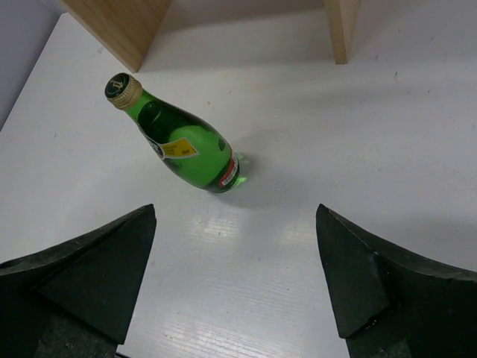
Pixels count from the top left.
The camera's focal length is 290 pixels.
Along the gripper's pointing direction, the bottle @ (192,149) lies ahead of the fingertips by 5.0 in.
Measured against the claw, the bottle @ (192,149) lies left.
